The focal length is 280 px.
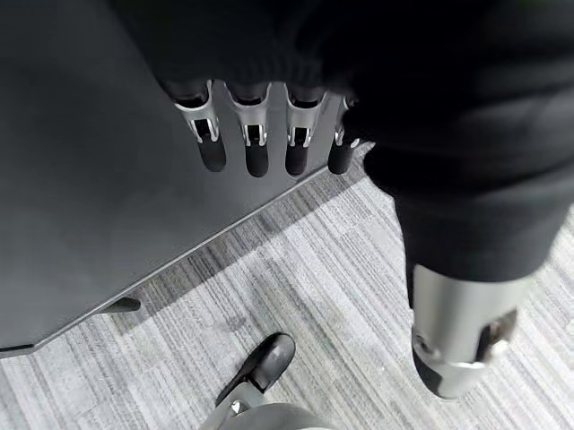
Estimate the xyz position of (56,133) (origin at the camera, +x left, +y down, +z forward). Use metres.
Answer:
(0.106, -0.044, 0.126)

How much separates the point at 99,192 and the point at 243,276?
473 mm

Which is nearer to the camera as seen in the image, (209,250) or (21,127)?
(21,127)

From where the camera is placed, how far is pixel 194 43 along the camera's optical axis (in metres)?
0.069

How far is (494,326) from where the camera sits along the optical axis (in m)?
0.091

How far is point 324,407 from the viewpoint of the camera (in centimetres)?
57.2

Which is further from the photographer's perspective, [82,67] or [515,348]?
[515,348]

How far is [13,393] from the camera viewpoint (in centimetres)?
55.7

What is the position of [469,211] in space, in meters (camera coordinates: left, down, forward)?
(-0.038, -0.004, 0.060)

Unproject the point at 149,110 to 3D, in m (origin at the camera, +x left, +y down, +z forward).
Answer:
(0.073, -0.061, 0.144)

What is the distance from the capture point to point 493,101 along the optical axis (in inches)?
1.82

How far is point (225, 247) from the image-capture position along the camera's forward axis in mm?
644

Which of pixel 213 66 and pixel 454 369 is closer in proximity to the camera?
pixel 213 66

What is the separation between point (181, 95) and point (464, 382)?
15.9cm

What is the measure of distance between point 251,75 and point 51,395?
773 mm

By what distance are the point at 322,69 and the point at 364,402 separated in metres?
0.664

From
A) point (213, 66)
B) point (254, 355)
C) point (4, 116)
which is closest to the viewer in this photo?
point (213, 66)

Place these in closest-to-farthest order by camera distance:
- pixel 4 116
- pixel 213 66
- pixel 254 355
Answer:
pixel 213 66 → pixel 4 116 → pixel 254 355

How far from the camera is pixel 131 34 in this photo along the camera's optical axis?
0.232ft

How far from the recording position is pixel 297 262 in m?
0.646

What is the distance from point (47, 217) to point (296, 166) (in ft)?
0.496

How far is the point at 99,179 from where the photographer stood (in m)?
0.165

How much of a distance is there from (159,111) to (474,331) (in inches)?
6.77
